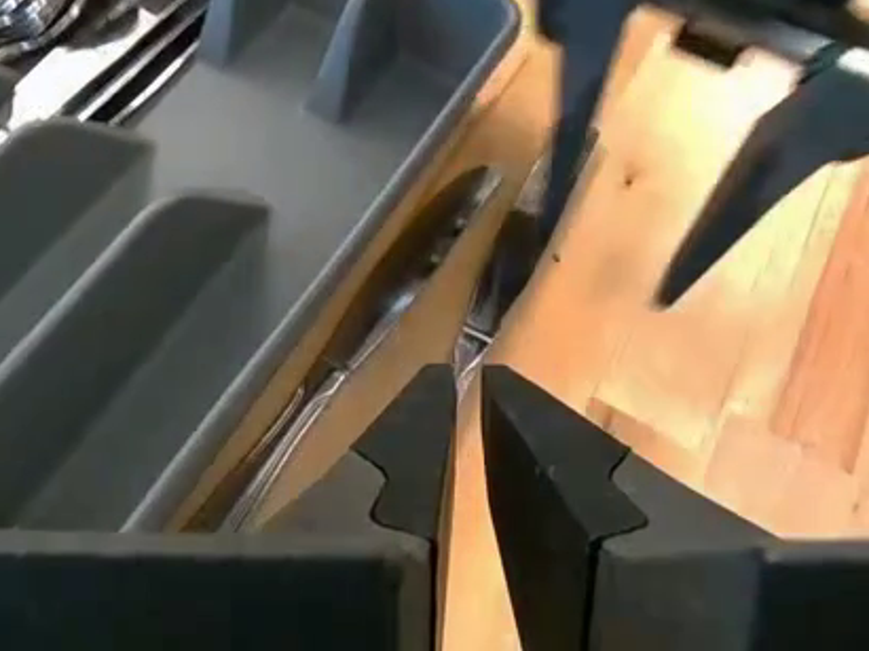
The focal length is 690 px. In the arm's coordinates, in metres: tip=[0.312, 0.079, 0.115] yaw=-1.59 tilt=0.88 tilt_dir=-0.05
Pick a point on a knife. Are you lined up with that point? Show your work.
Knife: at (402, 273)
Spot straight below the gripper: (426, 530)
Offset right in the image ≈ -0.008 m
Offset up in the image ≈ 0.091 m
Image right, in the arm's axes = (cos(yaw), sin(yaw)) = (cos(-1.59), sin(-1.59)) = (-0.019, -1.000)
Image up, in the arm's axes = (-sin(yaw), cos(yaw)) = (1.000, -0.019)
Move = offset right × image right + offset up × image up = -0.008 × (-0.019, -1.000) + 0.091 × (1.000, -0.019) = (0.091, 0.006) m
Goal = tip + move = (0.312, 0.079) + (0.091, 0.006) = (0.403, 0.085) m
Distance to move = √(0.091² + 0.006²) = 0.091 m
Lined up (within 0.02 m)? 0.091 ≥ 0.02, so no
